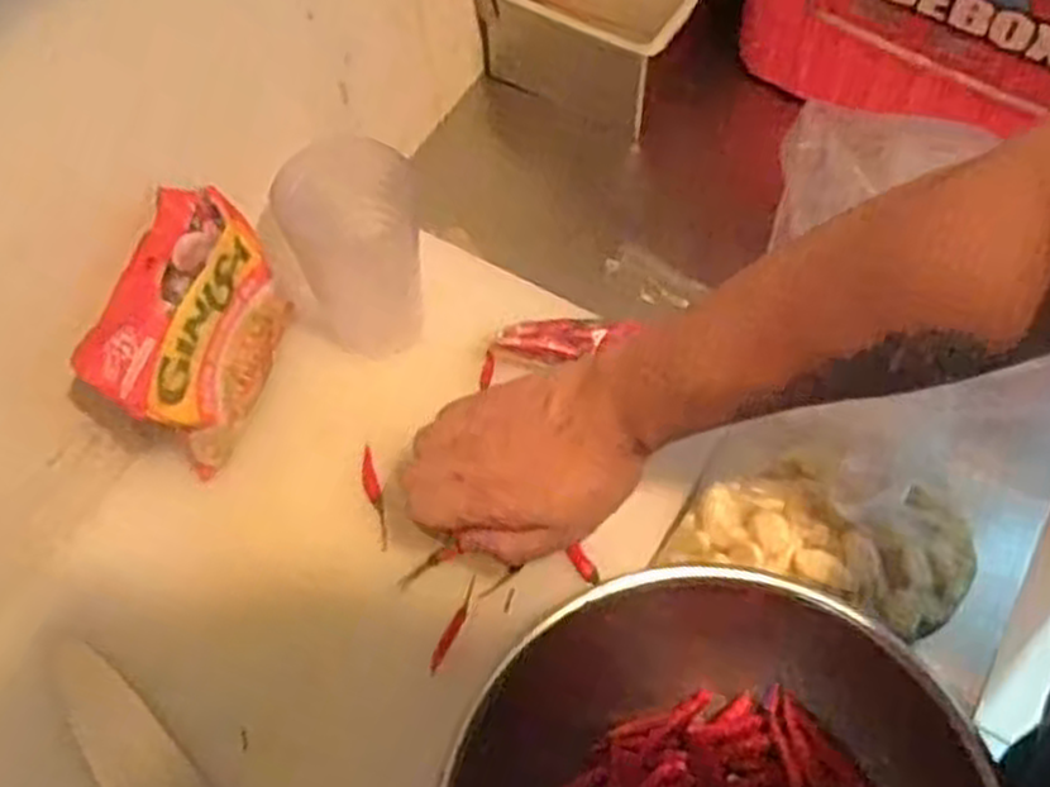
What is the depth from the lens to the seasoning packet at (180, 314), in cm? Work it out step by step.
Opposite edges: (235, 205), (127, 415)
Real size across the view ≈ 13.4 cm
Size in the image = √((235 - 127)² + (415 - 205)²) = 236 px
Focal length ≈ 1000 px
Distance from the camera = focal length × real size / size in the image = 1000 × 13.4 / 236 = 56.8 cm
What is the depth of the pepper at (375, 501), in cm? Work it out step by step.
Opposite edges: (367, 444), (384, 549)
Real size across the view ≈ 6.4 cm
Size in the image = √((384 - 367)² + (549 - 444)²) = 106 px
Distance from the camera = focal length × real size / size in the image = 1000 × 6.4 / 106 = 60.4 cm
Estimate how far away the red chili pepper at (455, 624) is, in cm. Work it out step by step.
Opposite edges: (475, 583), (429, 669)
Real size across the view ≈ 5.5 cm
Size in the image = √((475 - 429)² + (669 - 583)²) = 98 px
Distance from the camera = focal length × real size / size in the image = 1000 × 5.5 / 98 = 56.1 cm
